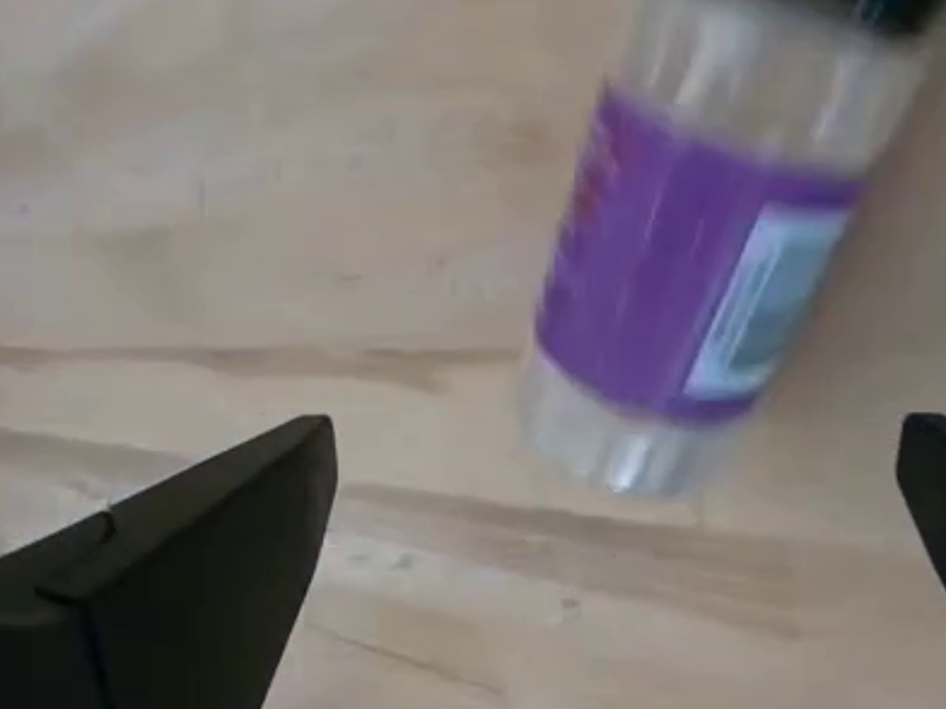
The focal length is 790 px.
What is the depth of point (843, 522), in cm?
17.2
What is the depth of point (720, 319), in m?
0.12
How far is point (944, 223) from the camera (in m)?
0.14
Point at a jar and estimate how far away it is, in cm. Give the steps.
Position in the image: (730, 261)
Opposite edges: (598, 99), (858, 204)
Span in pixels = sqrt((858 - 598)**2 + (204 - 99)**2) = 280 px
True span ~ 4.3 cm
Distance from the camera = focal length * true span / span in pixels = 790 * 4.3 / 280 = 12.1 cm
